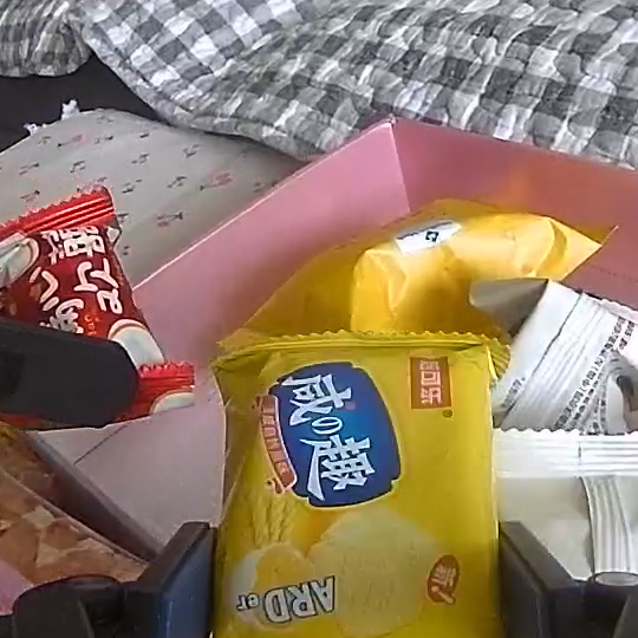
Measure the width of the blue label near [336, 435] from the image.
0.7 inches
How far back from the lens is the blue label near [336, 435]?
5.7 inches
